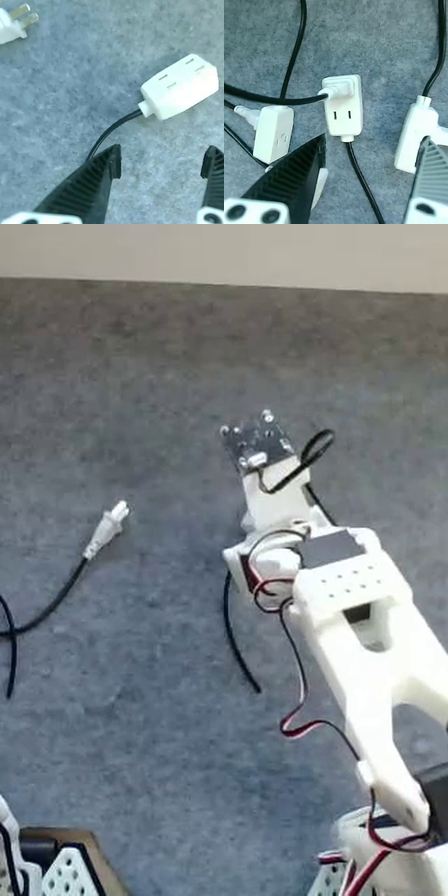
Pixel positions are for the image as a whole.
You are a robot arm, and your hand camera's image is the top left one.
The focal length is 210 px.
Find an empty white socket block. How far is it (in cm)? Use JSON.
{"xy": [179, 87], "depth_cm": 13.9}
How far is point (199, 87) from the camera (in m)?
0.14
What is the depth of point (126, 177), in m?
0.16
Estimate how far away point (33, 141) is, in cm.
15.8
